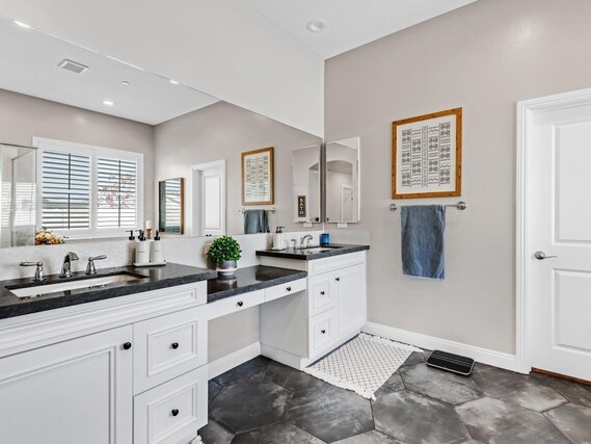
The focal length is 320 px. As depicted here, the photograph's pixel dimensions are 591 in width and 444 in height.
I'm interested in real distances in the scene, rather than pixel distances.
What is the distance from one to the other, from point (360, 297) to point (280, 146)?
1.65 meters

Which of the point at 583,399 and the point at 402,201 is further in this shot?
the point at 402,201

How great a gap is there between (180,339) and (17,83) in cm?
143

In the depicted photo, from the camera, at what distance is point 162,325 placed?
153 centimetres

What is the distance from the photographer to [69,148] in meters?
1.68

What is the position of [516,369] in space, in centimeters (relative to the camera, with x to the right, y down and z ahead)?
(168, 112, 243)

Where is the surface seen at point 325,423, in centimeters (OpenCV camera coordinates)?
(17, 116, 185)

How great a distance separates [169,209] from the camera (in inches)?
83.6

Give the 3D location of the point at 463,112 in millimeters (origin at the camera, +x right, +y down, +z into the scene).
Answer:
(1394, -903, 2658)

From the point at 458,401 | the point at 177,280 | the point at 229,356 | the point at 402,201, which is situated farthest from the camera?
the point at 402,201

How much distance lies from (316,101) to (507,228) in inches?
84.8

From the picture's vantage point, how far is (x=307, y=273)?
2481mm

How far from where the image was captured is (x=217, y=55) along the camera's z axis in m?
2.38

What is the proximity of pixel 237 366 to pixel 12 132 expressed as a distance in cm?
206

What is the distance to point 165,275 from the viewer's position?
1.64 meters

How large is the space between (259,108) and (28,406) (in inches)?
92.5

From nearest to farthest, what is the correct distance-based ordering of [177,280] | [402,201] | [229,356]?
1. [177,280]
2. [229,356]
3. [402,201]

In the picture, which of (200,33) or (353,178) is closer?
(200,33)

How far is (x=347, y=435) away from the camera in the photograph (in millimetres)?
1756

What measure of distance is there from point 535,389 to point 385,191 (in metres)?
1.86

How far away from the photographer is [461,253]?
2.70 metres

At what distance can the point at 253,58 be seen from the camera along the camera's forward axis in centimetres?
269
